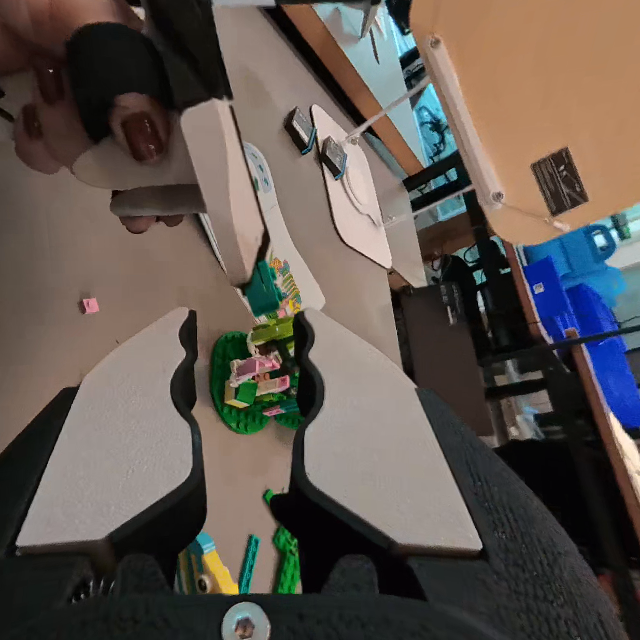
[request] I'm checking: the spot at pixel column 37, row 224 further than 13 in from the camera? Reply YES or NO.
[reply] NO
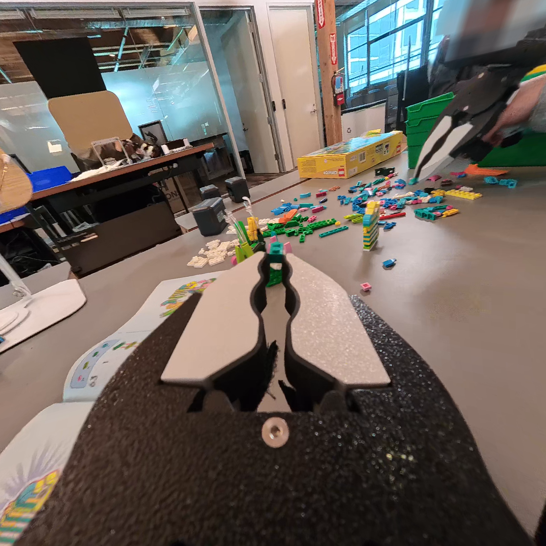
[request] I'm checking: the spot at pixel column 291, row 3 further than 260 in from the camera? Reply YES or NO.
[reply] NO
